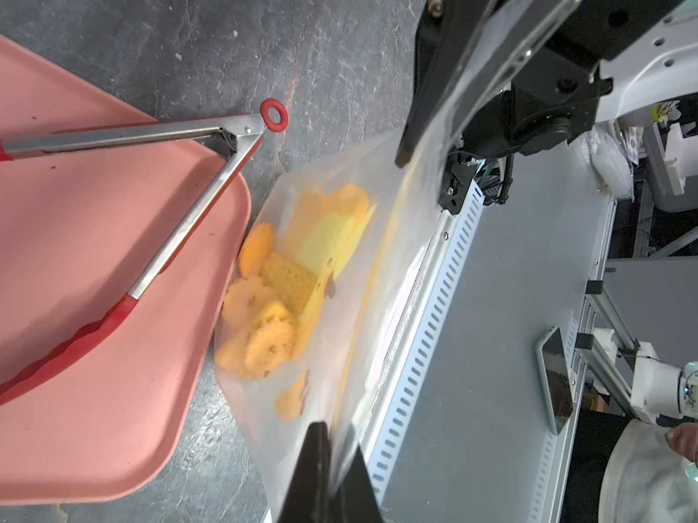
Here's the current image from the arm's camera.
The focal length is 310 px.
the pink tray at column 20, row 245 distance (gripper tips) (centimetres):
20.2
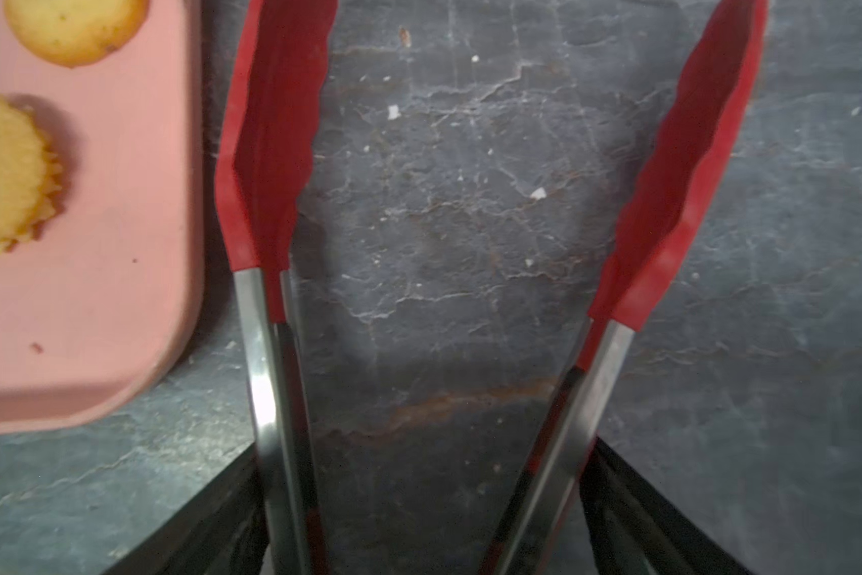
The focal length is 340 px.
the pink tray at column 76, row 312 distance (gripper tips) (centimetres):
11.2
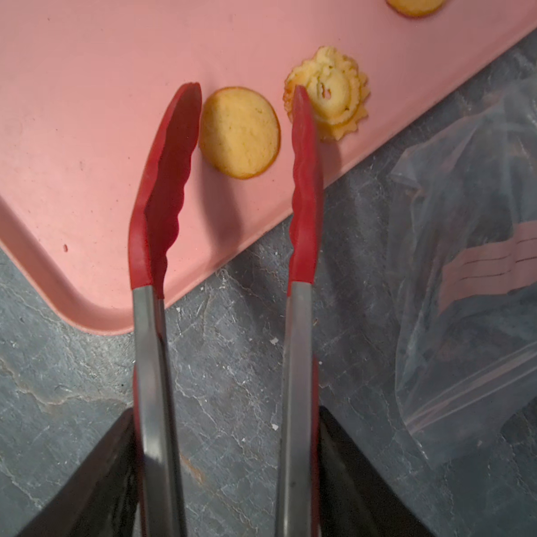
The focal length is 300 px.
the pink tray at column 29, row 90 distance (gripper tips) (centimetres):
16.6
